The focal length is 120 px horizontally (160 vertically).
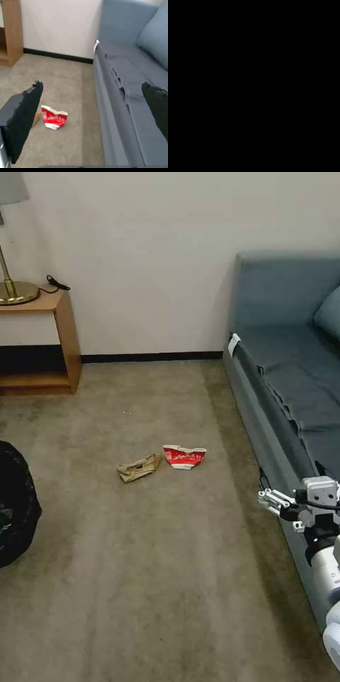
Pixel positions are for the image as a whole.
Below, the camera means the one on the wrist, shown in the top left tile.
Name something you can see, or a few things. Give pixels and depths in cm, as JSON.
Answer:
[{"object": "crushed red-and-white carton", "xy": [53, 118], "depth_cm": 75.4}]

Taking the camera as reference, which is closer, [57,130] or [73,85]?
[57,130]

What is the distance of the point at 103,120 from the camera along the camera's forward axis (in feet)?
2.199

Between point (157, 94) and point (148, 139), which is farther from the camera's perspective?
point (148, 139)

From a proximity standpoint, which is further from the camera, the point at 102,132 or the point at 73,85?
the point at 73,85

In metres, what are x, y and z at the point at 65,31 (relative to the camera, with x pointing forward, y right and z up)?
(1.372, -0.199, 0.438)

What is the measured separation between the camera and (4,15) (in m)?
1.002

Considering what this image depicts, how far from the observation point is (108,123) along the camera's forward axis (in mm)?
569

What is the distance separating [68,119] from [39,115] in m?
0.186

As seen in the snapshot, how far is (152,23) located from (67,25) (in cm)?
82.5

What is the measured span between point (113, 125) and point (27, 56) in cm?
121.0

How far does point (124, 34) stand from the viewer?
1203mm

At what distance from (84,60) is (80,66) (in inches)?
4.23

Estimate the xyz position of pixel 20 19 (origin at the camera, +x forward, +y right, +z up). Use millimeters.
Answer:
(1275, -658, 503)

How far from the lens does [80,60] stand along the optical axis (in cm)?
150.0

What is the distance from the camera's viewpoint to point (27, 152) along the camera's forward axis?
614 mm

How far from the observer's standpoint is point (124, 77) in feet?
1.984

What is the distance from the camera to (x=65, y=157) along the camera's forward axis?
63.2 centimetres
